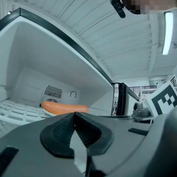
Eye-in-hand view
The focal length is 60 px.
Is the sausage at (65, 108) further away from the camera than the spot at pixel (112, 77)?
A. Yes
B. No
B
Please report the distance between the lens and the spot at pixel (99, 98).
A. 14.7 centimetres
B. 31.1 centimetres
B
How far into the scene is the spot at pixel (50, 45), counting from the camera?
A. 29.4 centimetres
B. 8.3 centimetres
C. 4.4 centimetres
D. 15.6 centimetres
B
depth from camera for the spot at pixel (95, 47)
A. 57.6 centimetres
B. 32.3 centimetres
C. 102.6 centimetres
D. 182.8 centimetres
D
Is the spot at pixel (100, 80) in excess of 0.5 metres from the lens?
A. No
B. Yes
A
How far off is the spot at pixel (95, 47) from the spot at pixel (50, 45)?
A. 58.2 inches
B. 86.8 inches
B
